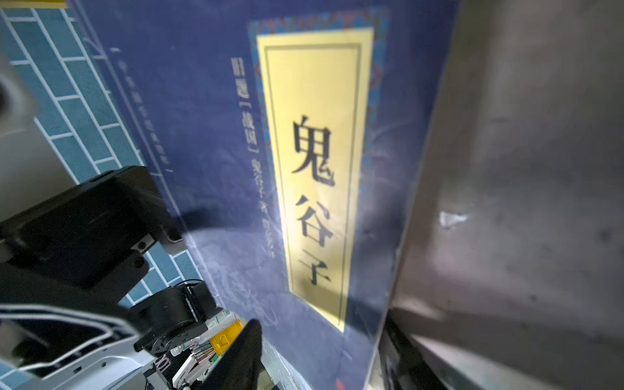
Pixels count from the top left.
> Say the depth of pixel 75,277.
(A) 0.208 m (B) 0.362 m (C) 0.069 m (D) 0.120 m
D
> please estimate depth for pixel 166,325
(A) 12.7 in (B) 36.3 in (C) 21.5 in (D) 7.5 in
A
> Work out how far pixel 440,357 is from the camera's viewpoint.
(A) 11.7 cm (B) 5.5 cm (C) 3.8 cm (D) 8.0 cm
D
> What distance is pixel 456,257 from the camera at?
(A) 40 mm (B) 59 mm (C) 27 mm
B
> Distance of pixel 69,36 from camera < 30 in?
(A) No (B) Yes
B
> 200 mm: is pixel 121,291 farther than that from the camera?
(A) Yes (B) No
B
